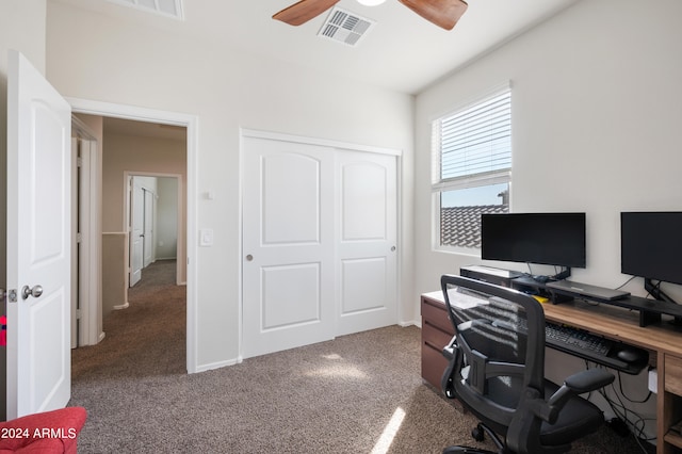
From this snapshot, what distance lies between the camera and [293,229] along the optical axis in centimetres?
293

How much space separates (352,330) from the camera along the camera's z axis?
10.7ft

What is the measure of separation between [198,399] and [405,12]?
10.1 ft

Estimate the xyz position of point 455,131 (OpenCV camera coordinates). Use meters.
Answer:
(1.18, -0.98, 3.07)

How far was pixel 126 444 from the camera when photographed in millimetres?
1649

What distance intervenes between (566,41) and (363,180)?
1973 millimetres

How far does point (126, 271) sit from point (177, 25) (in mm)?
3228

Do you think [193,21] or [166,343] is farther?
[166,343]

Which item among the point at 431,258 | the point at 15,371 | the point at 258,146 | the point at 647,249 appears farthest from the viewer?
the point at 431,258

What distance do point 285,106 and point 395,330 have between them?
2637 mm

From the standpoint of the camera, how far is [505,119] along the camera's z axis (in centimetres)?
256

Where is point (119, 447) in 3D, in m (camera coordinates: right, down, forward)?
(-1.21, 1.20, 1.63)

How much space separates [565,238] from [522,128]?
0.94 meters

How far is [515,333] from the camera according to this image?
1175 millimetres

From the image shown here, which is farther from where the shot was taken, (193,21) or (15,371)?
(193,21)

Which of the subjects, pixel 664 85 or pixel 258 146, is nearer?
pixel 664 85

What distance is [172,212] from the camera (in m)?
9.26

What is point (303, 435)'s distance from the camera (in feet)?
5.70

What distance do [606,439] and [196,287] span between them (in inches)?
114

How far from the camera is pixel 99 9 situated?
2127mm

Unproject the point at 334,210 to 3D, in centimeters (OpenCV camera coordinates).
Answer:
(-7, -17, 313)

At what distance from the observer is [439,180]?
3258mm

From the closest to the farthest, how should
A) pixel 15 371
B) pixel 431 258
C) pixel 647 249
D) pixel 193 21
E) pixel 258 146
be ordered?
1. pixel 15 371
2. pixel 647 249
3. pixel 193 21
4. pixel 258 146
5. pixel 431 258
